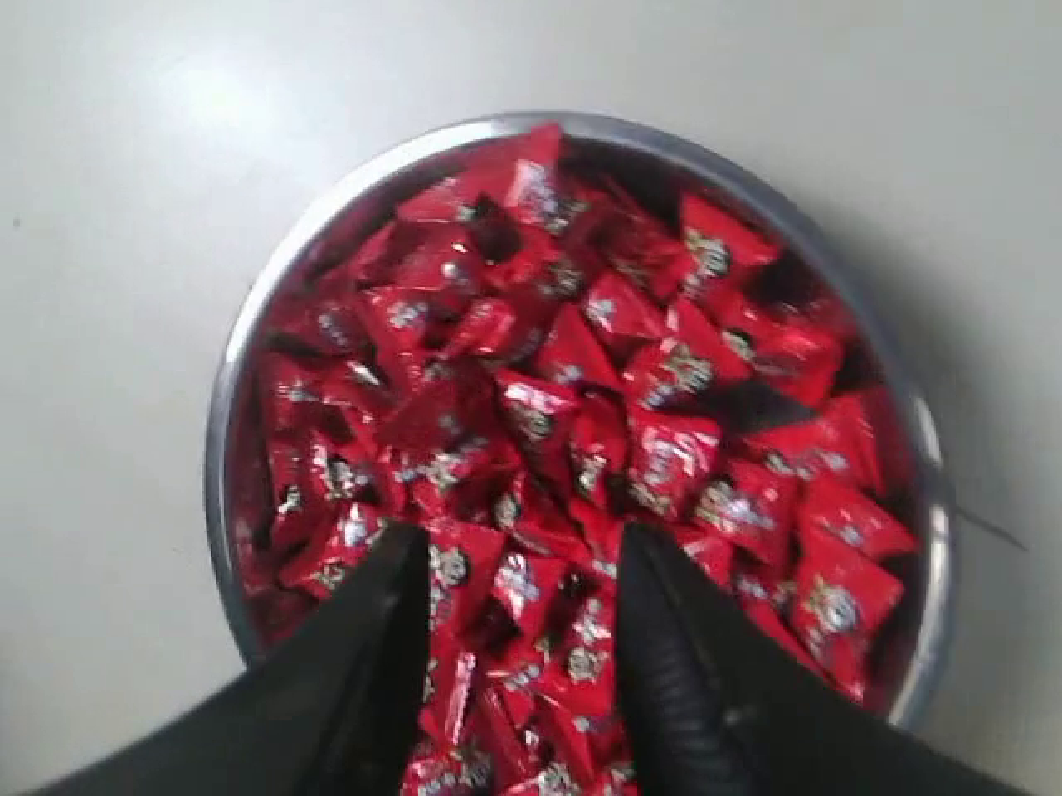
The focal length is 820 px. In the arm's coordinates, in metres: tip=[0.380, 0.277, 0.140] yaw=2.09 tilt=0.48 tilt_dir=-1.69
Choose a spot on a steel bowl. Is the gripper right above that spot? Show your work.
Steel bowl: at (654, 161)
Spot straight below the gripper: (693, 439)
Offset right in the picture ≈ -0.011 m
Offset up in the picture ≈ 0.081 m
Picture right, in the arm's axes = (cos(yaw), sin(yaw)) = (cos(2.09), sin(2.09)) = (-0.496, 0.868)
Picture up, in the arm's axes = (-sin(yaw), cos(yaw)) = (-0.868, -0.496)
Move = offset right × picture right + offset up × picture up = -0.011 × (-0.496, 0.868) + 0.081 × (-0.868, -0.496) = (-0.065, -0.050) m
Goal = tip + move = (0.380, 0.277) + (-0.065, -0.050) = (0.315, 0.227) m
Distance to move = √((-0.065)² + (-0.050)²) = 0.082 m
Lined up (within 0.02 m)? 0.082 ≥ 0.02, so no
